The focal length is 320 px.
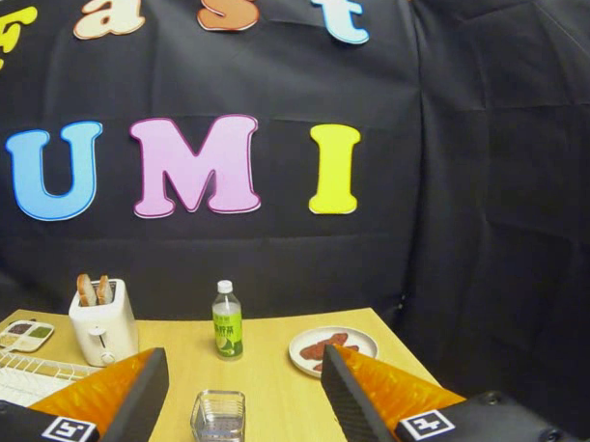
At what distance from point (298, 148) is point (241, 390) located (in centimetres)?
71.4

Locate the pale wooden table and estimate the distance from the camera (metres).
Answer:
(295, 434), 0.403 metres

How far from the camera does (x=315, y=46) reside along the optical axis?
32.84 inches

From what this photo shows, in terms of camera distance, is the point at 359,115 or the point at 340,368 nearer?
the point at 340,368

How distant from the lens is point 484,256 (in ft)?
2.77

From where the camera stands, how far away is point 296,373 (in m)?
0.58

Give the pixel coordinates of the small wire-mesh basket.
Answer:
(217,422)

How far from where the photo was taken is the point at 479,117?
81.6 centimetres

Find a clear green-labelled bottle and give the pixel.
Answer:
(227,320)

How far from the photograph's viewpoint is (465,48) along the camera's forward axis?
780mm

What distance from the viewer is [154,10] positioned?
0.67 m

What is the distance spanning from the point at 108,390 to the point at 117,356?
0.58 metres

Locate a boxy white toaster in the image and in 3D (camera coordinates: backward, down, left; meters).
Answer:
(103, 326), at (-0.502, 0.239, 0.365)

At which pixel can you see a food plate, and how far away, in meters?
(312, 352), 0.638 meters

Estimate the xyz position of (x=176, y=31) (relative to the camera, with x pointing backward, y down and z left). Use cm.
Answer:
(-71.1, -63.8, 31.6)

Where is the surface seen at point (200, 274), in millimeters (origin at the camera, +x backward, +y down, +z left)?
(-848, 174, 263)

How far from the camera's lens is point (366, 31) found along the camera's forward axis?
866 millimetres

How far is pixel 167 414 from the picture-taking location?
1.401ft

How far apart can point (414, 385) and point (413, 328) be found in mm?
1126

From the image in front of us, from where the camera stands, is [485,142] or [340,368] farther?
[485,142]

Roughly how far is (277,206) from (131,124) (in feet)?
1.58

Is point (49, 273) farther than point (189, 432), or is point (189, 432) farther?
point (49, 273)
